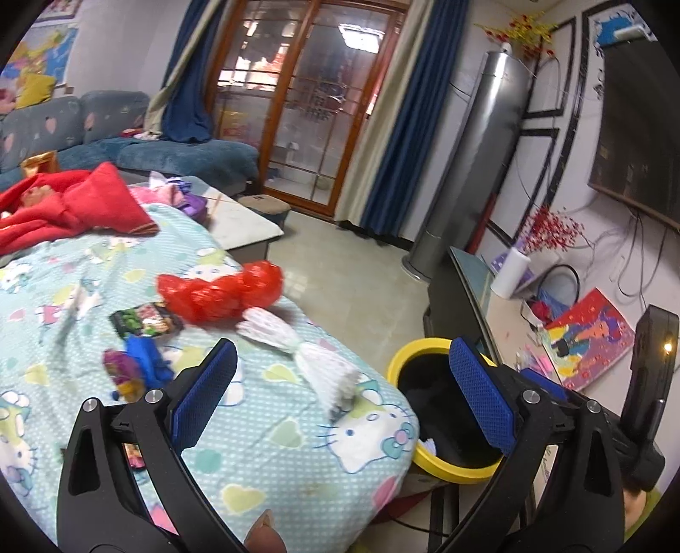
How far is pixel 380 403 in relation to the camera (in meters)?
0.240

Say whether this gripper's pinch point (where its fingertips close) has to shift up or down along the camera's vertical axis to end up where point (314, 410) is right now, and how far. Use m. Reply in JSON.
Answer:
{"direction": "down", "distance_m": 0.091}

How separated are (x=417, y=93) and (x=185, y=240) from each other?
1837 millimetres

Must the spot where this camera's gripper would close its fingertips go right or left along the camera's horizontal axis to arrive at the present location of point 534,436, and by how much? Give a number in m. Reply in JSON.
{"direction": "right", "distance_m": 0.051}

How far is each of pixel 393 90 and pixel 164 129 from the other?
188.4 cm

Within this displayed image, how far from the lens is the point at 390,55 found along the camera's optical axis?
160.7cm

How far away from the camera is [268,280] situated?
26.1cm

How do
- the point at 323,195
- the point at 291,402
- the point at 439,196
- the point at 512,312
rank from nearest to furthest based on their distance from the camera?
the point at 291,402 → the point at 512,312 → the point at 439,196 → the point at 323,195

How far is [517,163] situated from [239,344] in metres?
1.906

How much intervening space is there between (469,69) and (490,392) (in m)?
2.297

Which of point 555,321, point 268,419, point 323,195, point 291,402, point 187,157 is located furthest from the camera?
point 323,195

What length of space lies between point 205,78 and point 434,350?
9.243 feet

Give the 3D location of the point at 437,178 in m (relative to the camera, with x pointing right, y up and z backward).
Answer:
(0.768, 0.724, -1.872)

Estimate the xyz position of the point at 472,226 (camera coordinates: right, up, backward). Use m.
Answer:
(0.941, 0.312, -1.669)

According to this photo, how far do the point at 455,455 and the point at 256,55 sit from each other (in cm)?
298.9

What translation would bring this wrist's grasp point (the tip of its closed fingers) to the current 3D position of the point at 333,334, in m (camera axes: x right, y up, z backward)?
(-0.026, -0.239, -0.979)

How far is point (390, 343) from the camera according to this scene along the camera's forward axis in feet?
3.811

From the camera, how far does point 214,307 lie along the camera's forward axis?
0.237m

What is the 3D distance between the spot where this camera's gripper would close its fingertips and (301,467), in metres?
0.128

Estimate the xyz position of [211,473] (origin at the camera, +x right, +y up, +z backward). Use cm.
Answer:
(-9.5, -15.0, -13.3)

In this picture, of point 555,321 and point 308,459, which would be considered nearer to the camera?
point 308,459

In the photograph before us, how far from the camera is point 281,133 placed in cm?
214.1

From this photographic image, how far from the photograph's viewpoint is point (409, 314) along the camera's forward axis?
1.405 m

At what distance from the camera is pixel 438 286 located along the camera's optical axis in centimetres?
121.6

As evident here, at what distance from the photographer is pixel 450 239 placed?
1.683m

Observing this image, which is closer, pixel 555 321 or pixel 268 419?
pixel 268 419
